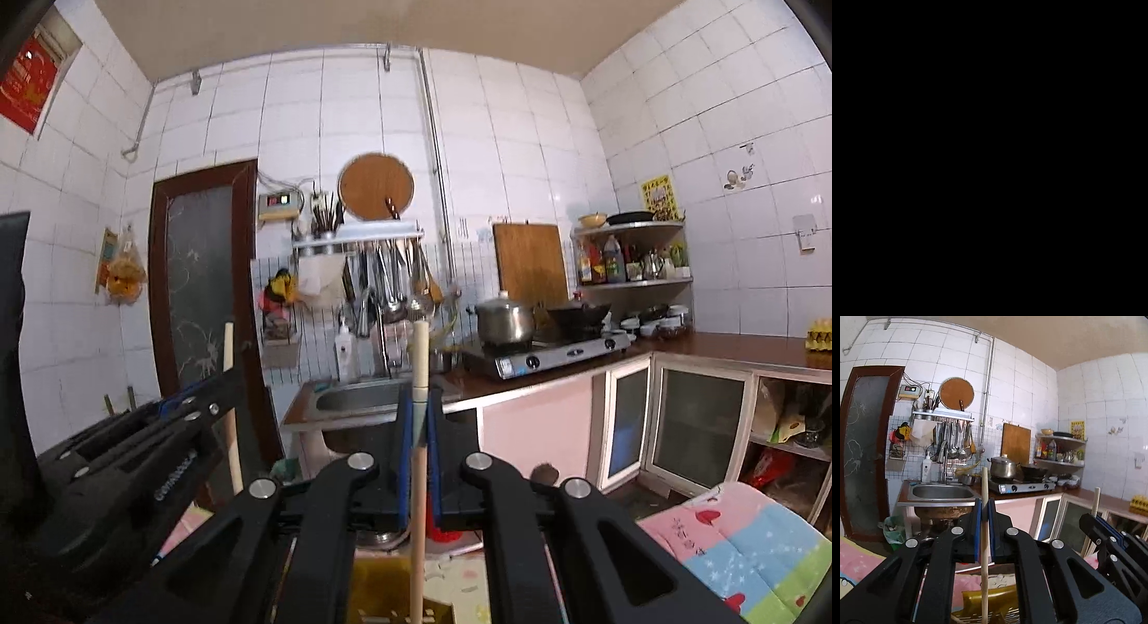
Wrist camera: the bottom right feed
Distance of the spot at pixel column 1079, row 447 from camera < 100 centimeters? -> no
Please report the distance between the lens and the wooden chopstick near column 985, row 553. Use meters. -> 0.104 meters
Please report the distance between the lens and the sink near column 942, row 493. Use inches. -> 40.7 inches
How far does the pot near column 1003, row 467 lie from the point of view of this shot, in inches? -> 49.3 inches
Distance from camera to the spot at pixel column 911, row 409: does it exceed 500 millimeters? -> yes
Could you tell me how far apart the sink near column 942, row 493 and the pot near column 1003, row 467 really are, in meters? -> 0.549 meters
